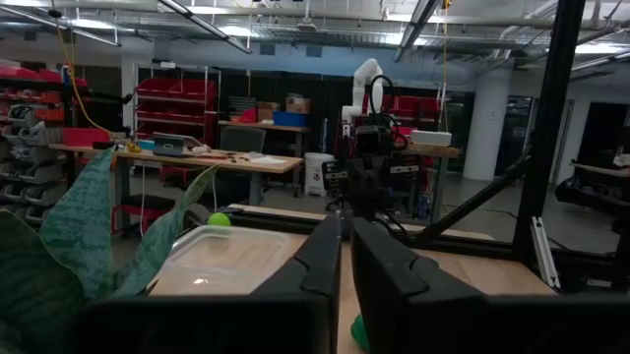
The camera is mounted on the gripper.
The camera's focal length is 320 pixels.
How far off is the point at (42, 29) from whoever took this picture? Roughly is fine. 483 cm
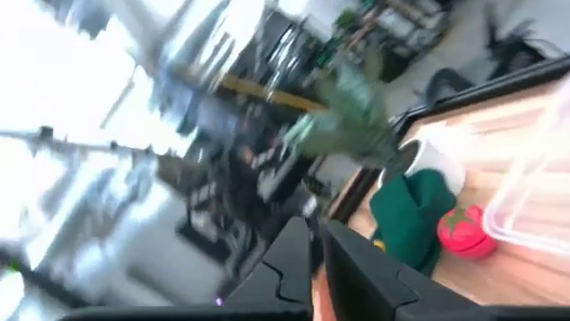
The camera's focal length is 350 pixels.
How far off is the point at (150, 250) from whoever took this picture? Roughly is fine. 379 cm
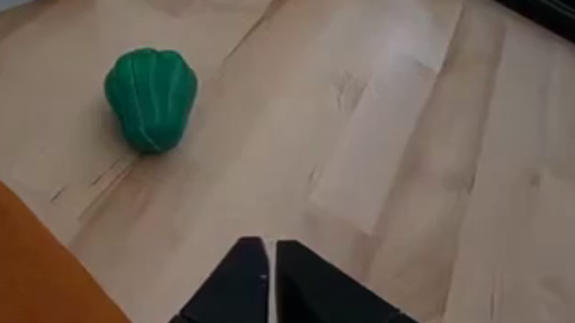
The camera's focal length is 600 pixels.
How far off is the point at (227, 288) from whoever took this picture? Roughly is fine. 8 cm
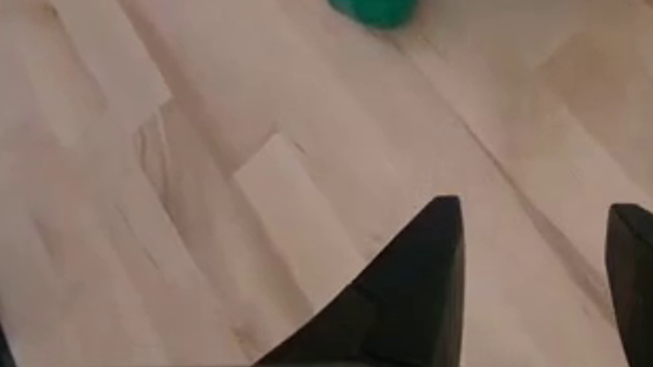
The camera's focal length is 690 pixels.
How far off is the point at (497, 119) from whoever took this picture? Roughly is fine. 37 cm
